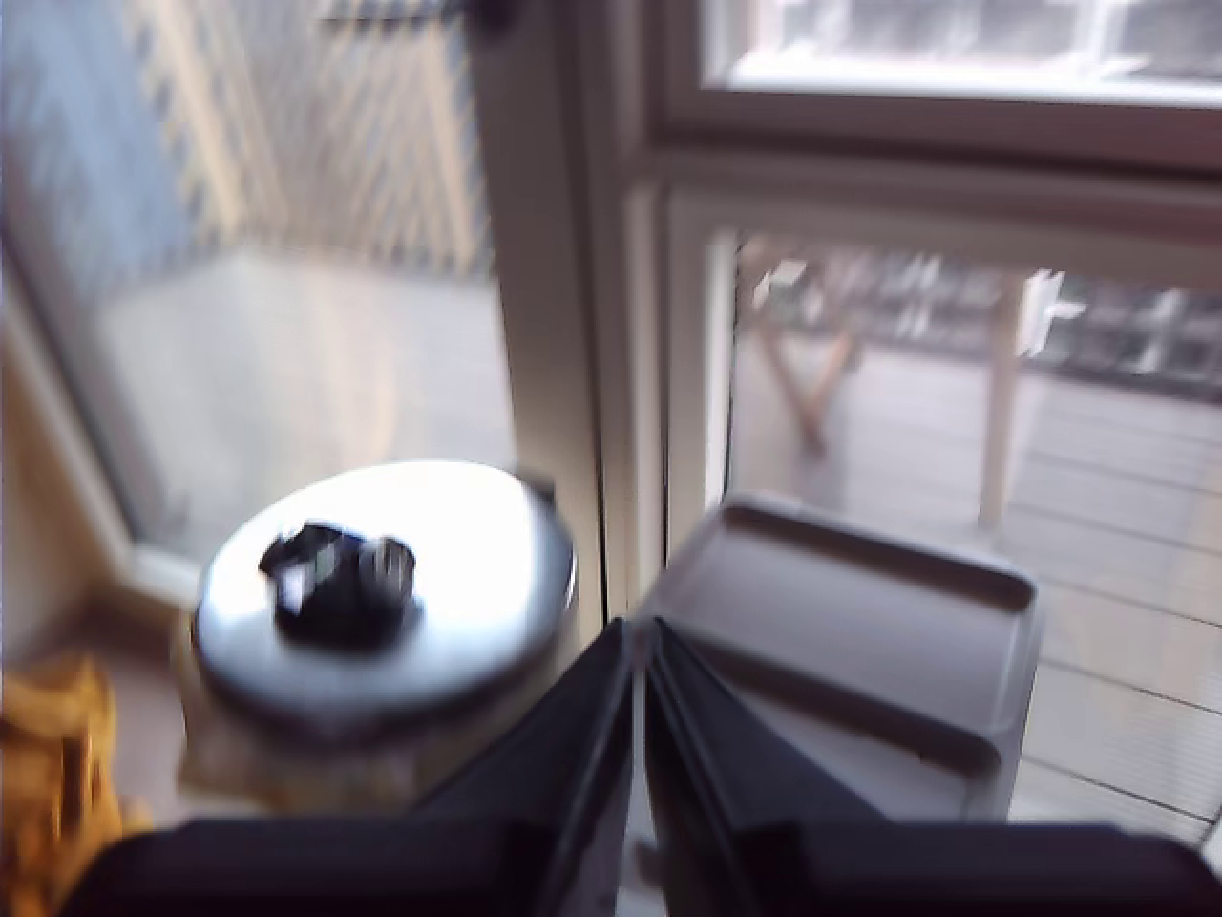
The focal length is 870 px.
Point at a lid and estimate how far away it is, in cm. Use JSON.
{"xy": [478, 554], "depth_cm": 72.0}
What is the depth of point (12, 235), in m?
1.216
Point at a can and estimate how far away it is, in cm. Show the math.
Pixel: (342, 575)
Endpoints: (262, 572), (413, 602)
Apparent size = sqrt((413 - 262)^2 + (602 - 572)^2) = 154 px
Actual size: about 11.8 cm
Distance = focal length * actual size / apparent size = 870 * 11.8 / 154 = 66.7 cm
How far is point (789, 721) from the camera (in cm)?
54.9
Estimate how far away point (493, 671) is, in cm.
60.8
